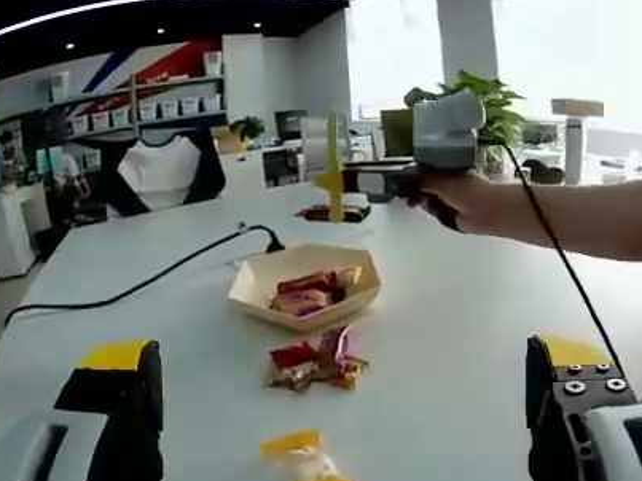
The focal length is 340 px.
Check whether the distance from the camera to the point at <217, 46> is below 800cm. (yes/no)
yes

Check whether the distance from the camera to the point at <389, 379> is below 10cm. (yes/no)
no

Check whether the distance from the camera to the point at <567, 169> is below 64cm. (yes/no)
no

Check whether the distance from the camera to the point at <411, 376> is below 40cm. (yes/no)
yes

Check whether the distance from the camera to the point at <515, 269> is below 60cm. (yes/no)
yes

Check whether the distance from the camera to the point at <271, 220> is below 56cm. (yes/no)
no

